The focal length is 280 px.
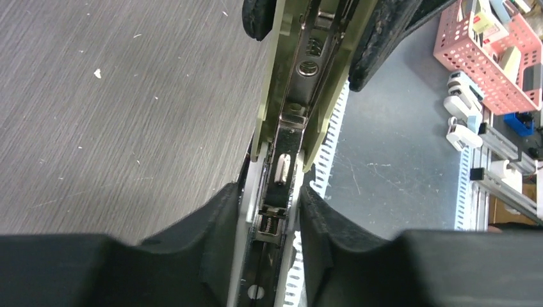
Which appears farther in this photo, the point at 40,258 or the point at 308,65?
the point at 308,65

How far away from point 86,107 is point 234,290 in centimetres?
26.5

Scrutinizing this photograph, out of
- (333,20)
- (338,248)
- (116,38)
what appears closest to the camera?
(338,248)

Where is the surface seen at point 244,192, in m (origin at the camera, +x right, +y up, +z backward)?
(-0.013, -0.018, -0.129)

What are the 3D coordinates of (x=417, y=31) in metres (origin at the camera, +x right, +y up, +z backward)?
(0.320, 0.270, -0.597)

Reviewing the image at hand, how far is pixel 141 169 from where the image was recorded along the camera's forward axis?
0.304 meters

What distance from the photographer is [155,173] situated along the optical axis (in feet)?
1.021

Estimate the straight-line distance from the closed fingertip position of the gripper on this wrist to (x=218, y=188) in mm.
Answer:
206

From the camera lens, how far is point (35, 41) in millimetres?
274

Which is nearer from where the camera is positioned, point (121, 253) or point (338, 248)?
point (121, 253)

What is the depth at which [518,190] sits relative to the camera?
0.709 metres

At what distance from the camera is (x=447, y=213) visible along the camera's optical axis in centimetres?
56.3

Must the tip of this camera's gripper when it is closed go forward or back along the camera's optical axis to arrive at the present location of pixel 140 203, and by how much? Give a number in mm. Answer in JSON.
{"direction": "forward", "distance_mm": 150}

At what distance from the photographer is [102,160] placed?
0.288m

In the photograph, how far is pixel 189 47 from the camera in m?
0.351

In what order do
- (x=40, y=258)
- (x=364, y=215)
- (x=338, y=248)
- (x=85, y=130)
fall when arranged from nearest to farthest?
(x=40, y=258), (x=338, y=248), (x=85, y=130), (x=364, y=215)

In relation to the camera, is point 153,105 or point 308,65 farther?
point 153,105

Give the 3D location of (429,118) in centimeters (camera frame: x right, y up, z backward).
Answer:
(33.1, 7.8, -57.3)

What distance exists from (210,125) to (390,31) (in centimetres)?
29.7

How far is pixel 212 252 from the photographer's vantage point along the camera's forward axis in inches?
3.28

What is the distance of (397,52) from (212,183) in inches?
17.92

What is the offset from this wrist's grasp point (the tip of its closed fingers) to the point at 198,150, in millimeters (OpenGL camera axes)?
(-86, 24, -189)

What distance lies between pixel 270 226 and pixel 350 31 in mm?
84

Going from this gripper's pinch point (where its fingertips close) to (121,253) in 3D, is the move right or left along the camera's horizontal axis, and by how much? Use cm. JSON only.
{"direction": "left", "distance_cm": 1.9}

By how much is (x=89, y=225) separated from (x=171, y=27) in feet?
0.809

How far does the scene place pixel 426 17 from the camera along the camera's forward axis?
9.6 centimetres

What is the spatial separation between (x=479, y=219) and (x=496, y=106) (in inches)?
11.88
